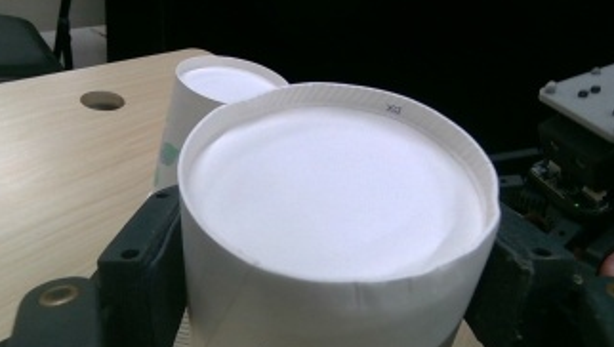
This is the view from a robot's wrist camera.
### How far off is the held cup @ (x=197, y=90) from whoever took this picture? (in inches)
6.8

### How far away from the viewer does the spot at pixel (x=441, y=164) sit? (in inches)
3.3

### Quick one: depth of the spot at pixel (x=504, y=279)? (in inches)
3.0

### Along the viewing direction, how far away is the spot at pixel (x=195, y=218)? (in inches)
2.6

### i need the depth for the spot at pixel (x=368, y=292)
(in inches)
2.3

